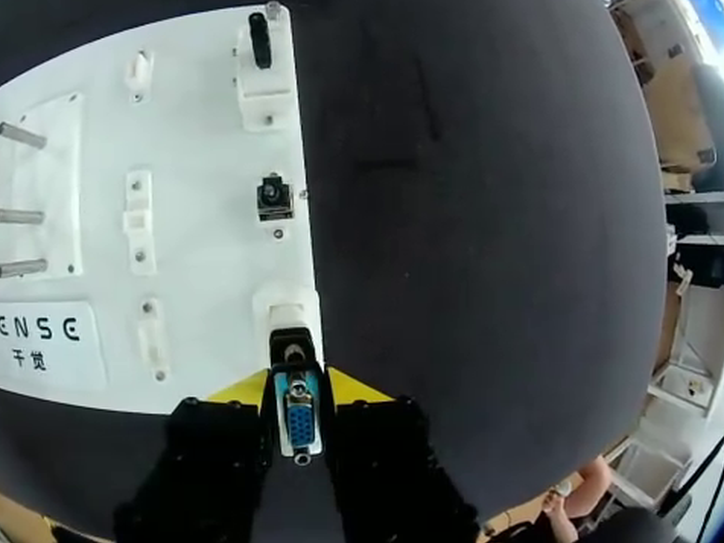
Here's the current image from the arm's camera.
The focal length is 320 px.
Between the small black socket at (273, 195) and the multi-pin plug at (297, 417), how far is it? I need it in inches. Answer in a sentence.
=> The actual distance between the multi-pin plug at (297, 417) and the small black socket at (273, 195) is close to 3.9 inches.
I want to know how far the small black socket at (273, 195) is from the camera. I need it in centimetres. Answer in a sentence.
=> The distance between the lens and the small black socket at (273, 195) is 14.2 centimetres.
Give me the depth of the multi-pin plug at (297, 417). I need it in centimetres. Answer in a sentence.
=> From where the picture was taken, the multi-pin plug at (297, 417) is about 9.1 centimetres away.
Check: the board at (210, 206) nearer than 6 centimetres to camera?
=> No.
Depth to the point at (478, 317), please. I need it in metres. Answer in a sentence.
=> The camera is separated from the point at (478, 317) by 0.206 metres.
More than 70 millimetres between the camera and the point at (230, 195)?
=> Yes.
